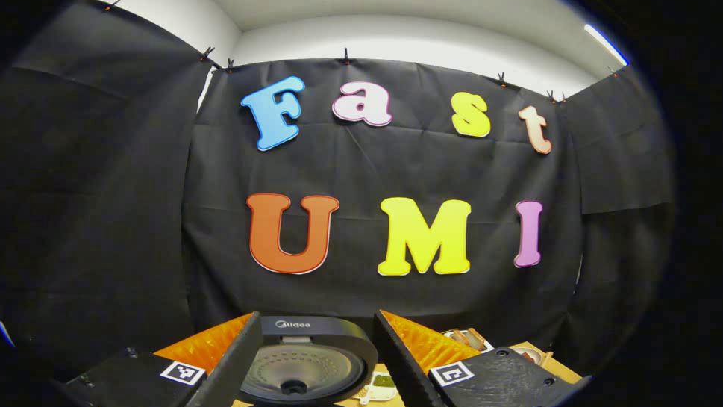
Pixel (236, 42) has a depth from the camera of 1.158 m.
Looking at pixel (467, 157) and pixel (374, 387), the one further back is pixel (467, 157).
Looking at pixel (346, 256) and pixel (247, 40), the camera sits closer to pixel (346, 256).
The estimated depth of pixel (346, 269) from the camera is 0.708 m.
